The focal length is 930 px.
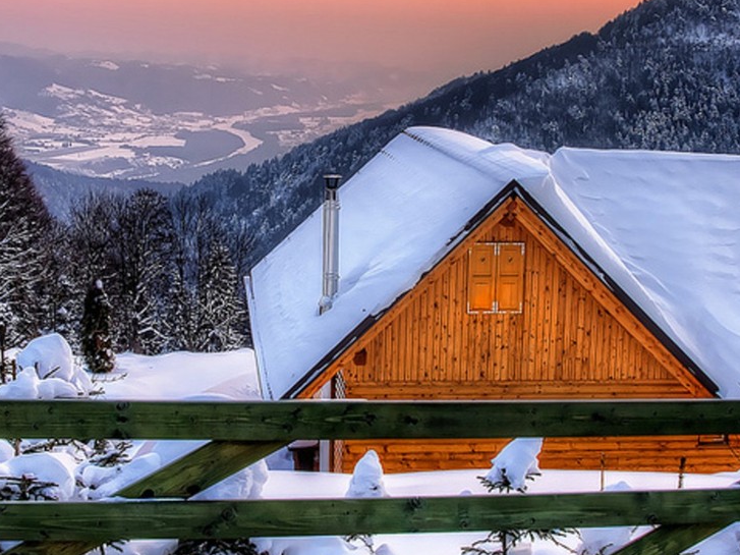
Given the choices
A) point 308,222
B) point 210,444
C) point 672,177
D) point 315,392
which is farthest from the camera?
point 308,222

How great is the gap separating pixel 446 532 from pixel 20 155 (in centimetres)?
6538

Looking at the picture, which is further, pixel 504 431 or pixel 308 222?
pixel 308 222

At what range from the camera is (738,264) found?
1856cm

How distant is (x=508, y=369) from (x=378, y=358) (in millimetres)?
2248

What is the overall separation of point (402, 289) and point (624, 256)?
537cm

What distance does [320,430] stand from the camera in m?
3.88

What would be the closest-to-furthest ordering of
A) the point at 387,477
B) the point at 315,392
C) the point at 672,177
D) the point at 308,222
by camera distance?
the point at 387,477, the point at 315,392, the point at 672,177, the point at 308,222

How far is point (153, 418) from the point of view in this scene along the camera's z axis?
3822 mm

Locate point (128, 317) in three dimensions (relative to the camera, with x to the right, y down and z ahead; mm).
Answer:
(-12498, 2052, 47747)

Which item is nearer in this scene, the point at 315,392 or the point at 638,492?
the point at 638,492

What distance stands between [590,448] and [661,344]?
2069mm

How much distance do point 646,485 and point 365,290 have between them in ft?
23.9

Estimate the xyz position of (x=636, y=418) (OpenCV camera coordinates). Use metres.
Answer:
(1.19, 0.63, 4.28)

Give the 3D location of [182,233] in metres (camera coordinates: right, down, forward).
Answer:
(-13.47, -3.15, 66.23)

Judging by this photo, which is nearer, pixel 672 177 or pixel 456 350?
pixel 456 350

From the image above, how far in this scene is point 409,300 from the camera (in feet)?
50.1

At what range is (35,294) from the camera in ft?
158

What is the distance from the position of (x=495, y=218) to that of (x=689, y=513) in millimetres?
11078

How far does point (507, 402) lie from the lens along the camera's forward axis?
4076mm

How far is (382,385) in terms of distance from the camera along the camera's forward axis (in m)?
15.5

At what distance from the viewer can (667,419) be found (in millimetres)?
4301

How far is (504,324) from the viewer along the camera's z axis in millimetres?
15755
